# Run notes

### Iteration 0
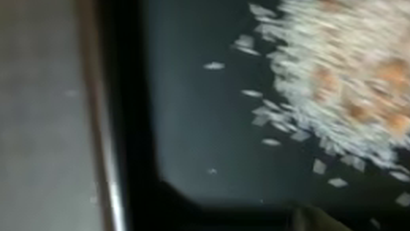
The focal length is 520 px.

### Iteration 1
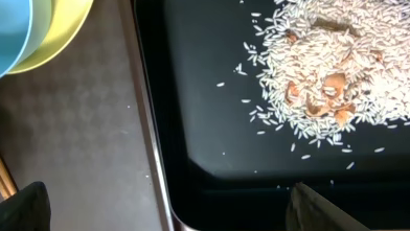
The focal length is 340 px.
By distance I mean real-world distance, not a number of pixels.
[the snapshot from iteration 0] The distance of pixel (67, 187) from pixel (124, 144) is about 0.044 meters.
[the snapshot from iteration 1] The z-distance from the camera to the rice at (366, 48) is 0.237 meters.
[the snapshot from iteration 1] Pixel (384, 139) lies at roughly 0.260 meters from the camera.
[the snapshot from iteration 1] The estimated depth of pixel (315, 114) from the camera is 0.256 meters.
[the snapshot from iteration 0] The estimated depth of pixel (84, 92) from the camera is 0.270 meters.
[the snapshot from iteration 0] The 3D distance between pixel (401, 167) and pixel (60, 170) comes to 0.174 meters.
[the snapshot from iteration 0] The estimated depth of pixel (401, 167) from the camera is 0.274 meters.
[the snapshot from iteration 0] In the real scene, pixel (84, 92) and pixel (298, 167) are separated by 0.116 meters, point to point.
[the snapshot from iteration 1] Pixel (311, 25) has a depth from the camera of 0.237 meters.
